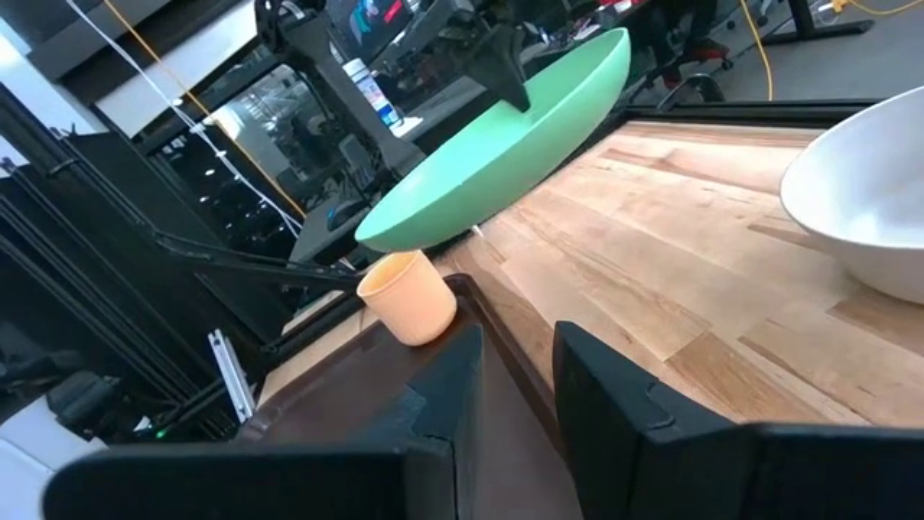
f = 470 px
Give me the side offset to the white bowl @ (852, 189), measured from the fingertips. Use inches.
Just about 9.9 in right.
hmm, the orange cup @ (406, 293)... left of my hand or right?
From what I can see, left.
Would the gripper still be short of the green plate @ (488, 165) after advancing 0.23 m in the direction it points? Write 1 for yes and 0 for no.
0
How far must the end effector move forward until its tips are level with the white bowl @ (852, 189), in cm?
Around 21.8 cm forward.
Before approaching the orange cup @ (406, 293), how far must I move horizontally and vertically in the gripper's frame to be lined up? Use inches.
Go 3.1 in left and 6.1 in down.
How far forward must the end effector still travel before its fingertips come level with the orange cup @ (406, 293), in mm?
Roughly 362 mm ahead of the tips.
